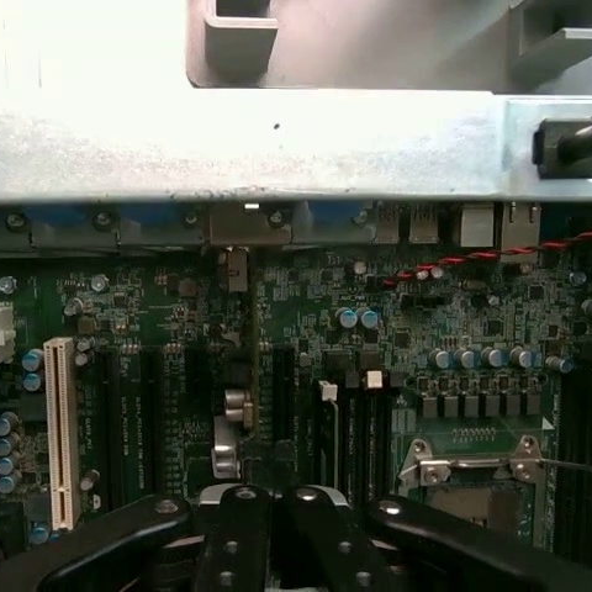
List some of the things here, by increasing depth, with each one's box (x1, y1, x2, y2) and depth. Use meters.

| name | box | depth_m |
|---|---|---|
| silver cylindrical metal part | [224, 388, 247, 409] | 0.174 |
| silver cylindrical metal part | [224, 408, 244, 423] | 0.177 |
| gray plastic part | [204, 0, 279, 83] | 0.210 |
| silver cylindrical metal part | [21, 349, 44, 372] | 0.218 |
| silver cylindrical metal part | [79, 470, 100, 492] | 0.222 |
| silver cylindrical metal part | [454, 348, 476, 369] | 0.229 |
| silver cylindrical metal part | [428, 349, 450, 370] | 0.229 |
| silver cylindrical metal part | [481, 347, 503, 369] | 0.230 |
| silver cylindrical metal part | [509, 347, 533, 369] | 0.230 |
| silver cylindrical metal part | [545, 356, 574, 374] | 0.233 |

